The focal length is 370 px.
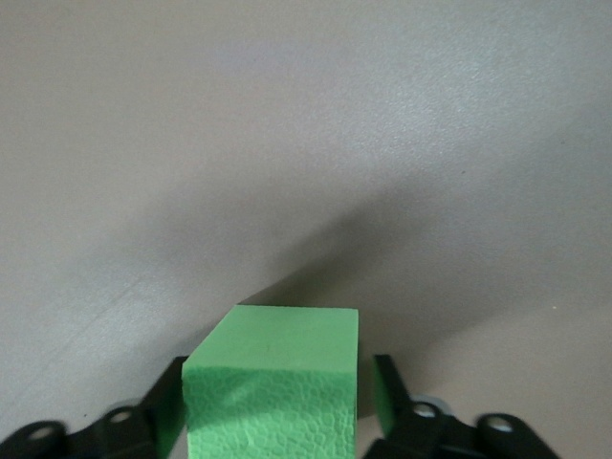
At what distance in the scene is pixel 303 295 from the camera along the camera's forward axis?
180mm

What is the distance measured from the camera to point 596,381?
6.67 inches

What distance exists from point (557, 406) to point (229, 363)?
0.158 metres

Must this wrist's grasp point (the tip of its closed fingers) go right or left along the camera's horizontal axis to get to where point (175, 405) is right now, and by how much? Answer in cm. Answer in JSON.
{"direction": "left", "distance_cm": 3.7}

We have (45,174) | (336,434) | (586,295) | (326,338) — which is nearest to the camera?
(336,434)

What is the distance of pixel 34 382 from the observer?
205mm

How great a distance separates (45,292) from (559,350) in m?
0.259

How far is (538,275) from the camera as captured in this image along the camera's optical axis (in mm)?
166

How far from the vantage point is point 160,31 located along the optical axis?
16.9 cm

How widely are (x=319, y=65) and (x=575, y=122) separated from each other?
0.112 meters

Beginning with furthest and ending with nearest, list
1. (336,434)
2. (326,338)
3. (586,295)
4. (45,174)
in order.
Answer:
(45,174)
(586,295)
(326,338)
(336,434)

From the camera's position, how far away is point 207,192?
177 millimetres

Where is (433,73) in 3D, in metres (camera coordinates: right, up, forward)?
(0.054, 0.068, 0.158)

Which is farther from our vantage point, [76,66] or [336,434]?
[76,66]

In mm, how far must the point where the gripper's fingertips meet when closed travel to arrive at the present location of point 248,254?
54

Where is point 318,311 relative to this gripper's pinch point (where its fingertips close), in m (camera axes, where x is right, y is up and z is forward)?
(0.016, 0.022, 0.010)

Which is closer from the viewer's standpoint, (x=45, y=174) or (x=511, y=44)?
(x=511, y=44)

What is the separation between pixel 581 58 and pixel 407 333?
139mm

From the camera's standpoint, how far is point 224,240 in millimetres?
180

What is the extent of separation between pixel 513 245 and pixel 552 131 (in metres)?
0.051

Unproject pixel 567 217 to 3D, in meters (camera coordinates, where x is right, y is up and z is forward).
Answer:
(0.114, 0.006, 0.161)

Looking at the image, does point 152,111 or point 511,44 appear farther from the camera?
point 152,111

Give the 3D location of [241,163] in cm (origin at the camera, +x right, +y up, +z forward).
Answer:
(-3.1, 3.2, 17.4)

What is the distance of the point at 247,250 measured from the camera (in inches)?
7.07

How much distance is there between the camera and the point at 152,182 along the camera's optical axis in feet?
0.590

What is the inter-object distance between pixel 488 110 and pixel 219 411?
159 mm

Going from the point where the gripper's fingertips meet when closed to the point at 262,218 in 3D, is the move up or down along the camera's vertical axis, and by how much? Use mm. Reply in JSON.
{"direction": "up", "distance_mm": 66}
